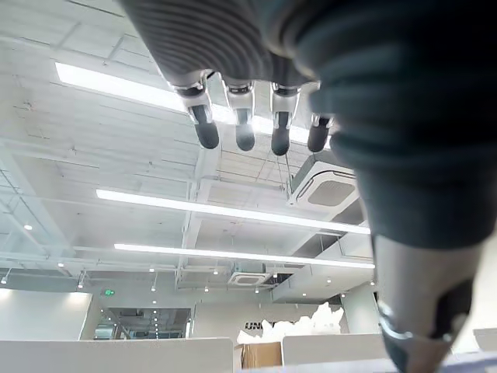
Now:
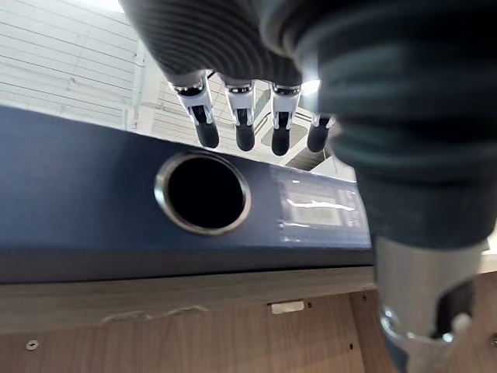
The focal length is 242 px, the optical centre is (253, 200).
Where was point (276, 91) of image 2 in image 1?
on the gripper
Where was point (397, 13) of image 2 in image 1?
on the gripper
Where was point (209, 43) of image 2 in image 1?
on the gripper
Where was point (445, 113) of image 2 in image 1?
on the gripper
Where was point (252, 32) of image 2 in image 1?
on the gripper
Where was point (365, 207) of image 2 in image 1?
on the gripper
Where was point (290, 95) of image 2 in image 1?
on the gripper
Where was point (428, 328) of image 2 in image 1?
on the gripper
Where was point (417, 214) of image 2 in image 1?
on the gripper
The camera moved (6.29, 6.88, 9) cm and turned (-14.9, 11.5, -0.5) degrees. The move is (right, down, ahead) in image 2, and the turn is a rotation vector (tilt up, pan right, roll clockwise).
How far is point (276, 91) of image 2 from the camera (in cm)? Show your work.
In image 1: it moves with the camera, so can't triangulate
Estimated depth ≈ 14.8 cm
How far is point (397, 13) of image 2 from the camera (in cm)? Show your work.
In image 1: it moves with the camera, so can't triangulate
Estimated depth ≈ 4.5 cm
